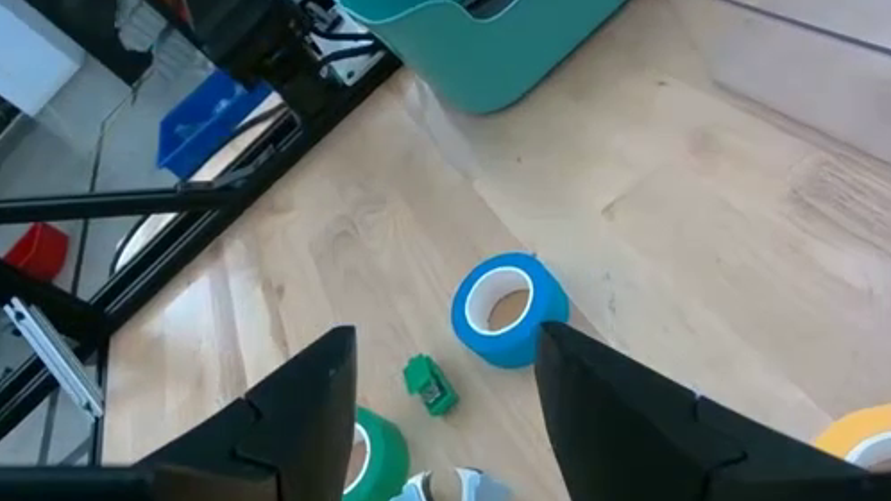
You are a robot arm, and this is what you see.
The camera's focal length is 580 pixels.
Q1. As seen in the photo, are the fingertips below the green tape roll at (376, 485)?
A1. no

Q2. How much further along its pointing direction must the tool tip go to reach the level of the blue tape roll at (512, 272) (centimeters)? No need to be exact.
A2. 21 centimeters

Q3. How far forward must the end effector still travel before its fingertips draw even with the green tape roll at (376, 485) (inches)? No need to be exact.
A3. 6 inches

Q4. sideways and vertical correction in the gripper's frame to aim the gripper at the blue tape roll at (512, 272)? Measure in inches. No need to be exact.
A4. right by 2 inches, down by 3 inches

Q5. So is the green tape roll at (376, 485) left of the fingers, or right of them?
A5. left

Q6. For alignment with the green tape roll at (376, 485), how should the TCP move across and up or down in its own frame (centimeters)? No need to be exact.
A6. left by 2 centimeters, down by 18 centimeters

